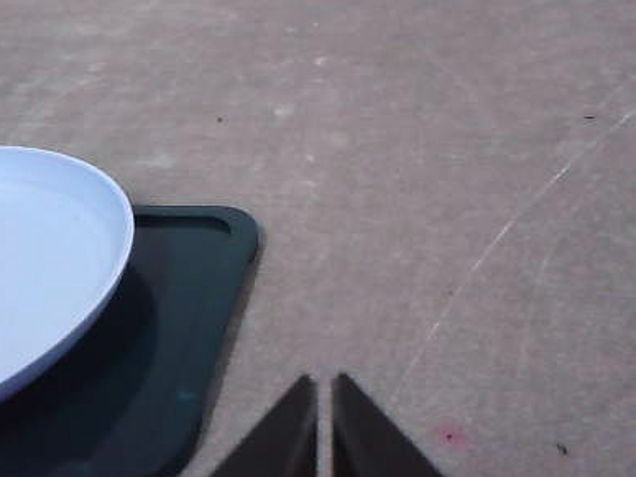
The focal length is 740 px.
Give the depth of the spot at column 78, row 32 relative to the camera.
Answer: 61.8 centimeters
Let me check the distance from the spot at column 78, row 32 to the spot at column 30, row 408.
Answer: 42.6 centimeters
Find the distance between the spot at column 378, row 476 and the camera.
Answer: 8.9 centimeters
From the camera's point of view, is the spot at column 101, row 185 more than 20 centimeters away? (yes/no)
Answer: yes
